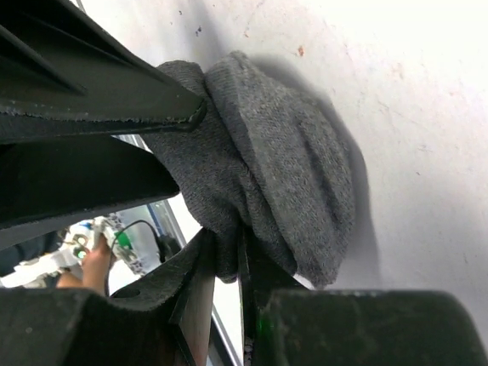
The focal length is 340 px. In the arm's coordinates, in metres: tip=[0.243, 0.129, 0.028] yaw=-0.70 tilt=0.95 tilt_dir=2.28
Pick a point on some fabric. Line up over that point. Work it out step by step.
Fabric: at (262, 165)
Where the gripper would land: (265, 210)
Gap right in the image ~ 0.021 m
Gap up in the image ~ 0.052 m
Image right, in the arm's axes = (cos(yaw), sin(yaw)) = (cos(-0.70), sin(-0.70)) = (0.765, -0.644)
Image up, in the arm's axes = (-sin(yaw), cos(yaw)) = (0.644, 0.765)
Move = gap right * image right + gap up * image up = 0.021 * (0.765, -0.644) + 0.052 * (0.644, 0.765) = (0.050, 0.026) m
New position = tip + move = (0.243, 0.129) + (0.050, 0.026) = (0.293, 0.155) m
Distance to move = sqrt(0.050**2 + 0.026**2) = 0.056 m
Lined up before the move (within 0.02 m)? 0.056 >= 0.02, so no
